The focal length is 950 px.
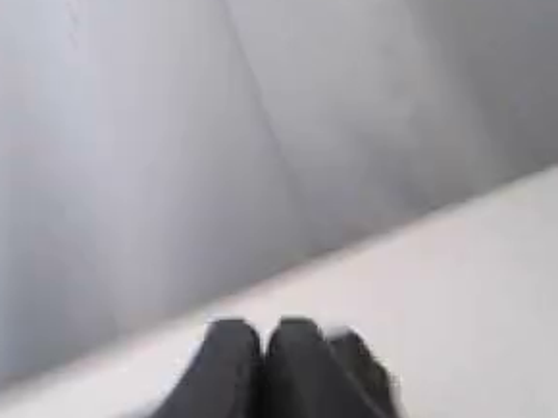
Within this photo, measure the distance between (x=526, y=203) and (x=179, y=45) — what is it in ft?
1.145

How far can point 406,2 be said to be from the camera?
86.3 cm

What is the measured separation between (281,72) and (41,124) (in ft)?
0.754

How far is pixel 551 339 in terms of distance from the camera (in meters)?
0.532

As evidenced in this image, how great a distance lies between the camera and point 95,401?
27.71 inches

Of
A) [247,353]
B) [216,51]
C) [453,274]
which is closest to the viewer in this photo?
[247,353]

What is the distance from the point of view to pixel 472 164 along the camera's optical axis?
910mm

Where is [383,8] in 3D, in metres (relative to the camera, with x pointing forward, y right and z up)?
(0.854, 0.094, 0.181)

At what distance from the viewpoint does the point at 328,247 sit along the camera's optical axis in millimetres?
924

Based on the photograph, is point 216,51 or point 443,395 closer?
point 443,395

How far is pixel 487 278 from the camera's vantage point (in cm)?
61.9

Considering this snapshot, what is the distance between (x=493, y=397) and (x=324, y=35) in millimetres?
439

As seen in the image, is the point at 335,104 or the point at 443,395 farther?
the point at 335,104

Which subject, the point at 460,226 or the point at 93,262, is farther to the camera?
the point at 93,262

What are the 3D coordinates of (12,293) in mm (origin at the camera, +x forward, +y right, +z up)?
(928, -262, -83)

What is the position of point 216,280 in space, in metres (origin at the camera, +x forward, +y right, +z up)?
(0.919, -0.061, -0.069)

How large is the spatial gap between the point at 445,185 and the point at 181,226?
0.837ft

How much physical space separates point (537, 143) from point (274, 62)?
0.269 metres

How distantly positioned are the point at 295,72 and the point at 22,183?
28.0 cm

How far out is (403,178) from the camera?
34.94 inches

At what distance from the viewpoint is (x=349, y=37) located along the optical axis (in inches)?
33.75

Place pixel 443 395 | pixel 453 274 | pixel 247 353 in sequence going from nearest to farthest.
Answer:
1. pixel 247 353
2. pixel 443 395
3. pixel 453 274

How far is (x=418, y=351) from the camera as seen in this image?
578 millimetres
